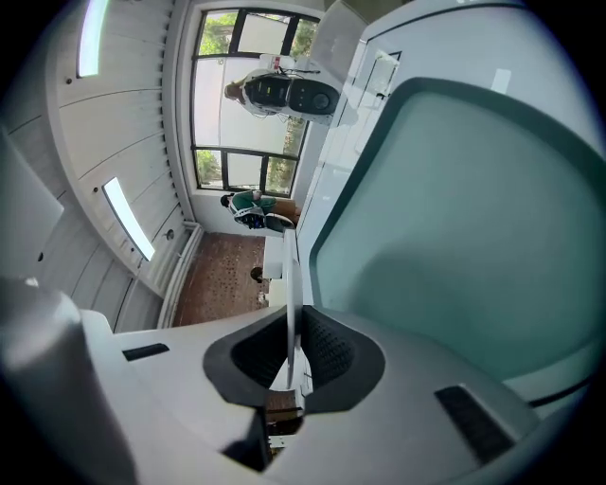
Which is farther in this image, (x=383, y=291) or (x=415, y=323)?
(x=383, y=291)

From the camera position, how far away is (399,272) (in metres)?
0.116

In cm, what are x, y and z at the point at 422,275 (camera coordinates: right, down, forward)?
(9.6, 2.8, 9.2)

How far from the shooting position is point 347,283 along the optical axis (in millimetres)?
197

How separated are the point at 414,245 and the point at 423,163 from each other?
0.072 m

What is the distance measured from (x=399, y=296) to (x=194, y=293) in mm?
3431

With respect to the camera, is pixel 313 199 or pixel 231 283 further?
pixel 231 283

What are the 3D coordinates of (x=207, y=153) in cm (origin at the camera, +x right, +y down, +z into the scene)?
(-188.4, -172.7, 234.4)

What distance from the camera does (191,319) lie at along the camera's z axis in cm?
211.1

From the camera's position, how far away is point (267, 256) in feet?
1.567

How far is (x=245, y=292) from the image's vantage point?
2.815 meters

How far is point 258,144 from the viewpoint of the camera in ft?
7.845

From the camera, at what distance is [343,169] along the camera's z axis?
238 millimetres

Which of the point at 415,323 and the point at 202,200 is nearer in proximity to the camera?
the point at 415,323

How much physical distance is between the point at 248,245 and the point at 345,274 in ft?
12.187

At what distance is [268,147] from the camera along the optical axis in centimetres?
245.6

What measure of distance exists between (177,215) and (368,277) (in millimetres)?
3857

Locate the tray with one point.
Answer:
(473, 217)
